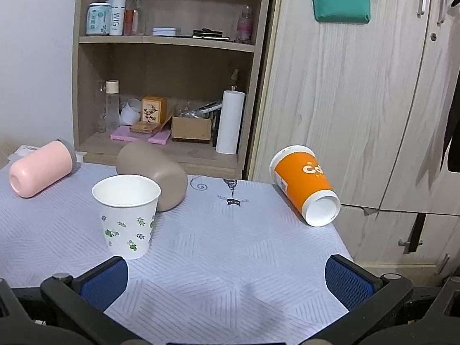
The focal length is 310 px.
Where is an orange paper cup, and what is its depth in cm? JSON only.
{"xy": [296, 170], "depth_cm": 47.3}
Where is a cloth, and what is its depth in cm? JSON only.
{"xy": [232, 268], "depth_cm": 34.3}
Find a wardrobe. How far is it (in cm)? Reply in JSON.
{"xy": [365, 95], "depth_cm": 64.9}
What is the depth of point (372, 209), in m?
0.796
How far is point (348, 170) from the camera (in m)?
0.739
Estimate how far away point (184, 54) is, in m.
0.917
